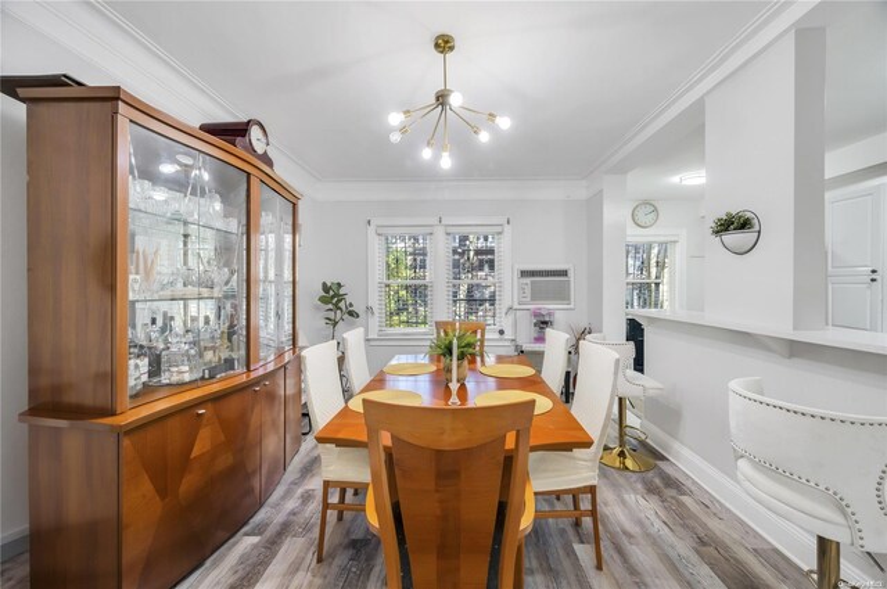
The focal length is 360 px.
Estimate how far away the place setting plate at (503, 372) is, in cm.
232.0
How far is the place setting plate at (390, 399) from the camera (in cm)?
176.4
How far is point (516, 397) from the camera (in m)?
1.758
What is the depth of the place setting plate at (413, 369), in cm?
239.3
